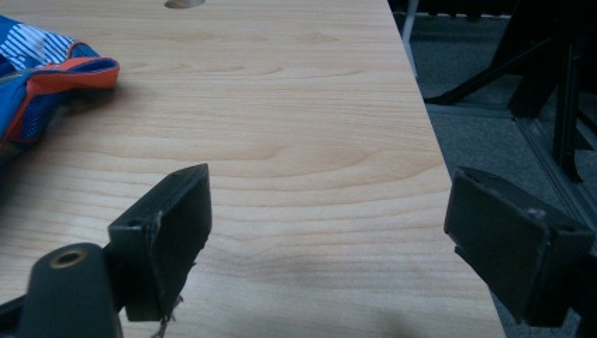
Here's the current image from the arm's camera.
viewer distance to the cap at <42, 78>: 6.9 inches
est. distance the point at <290, 302> to the cap at <42, 78>: 7.4 inches
camera depth of the point at <154, 78>: 9.6 inches
closer to viewer the point at <518, 57> vs the point at <290, 302>: The point at <290, 302>
depth of the point at <268, 262>: 5.2 inches
d_depth(the point at <420, 157>, the point at <582, 282>): 4.5 inches
distance camera to the point at <158, 268>: 2.6 inches
3D dist the point at <420, 157> to the point at <154, 78>: 8.2 inches
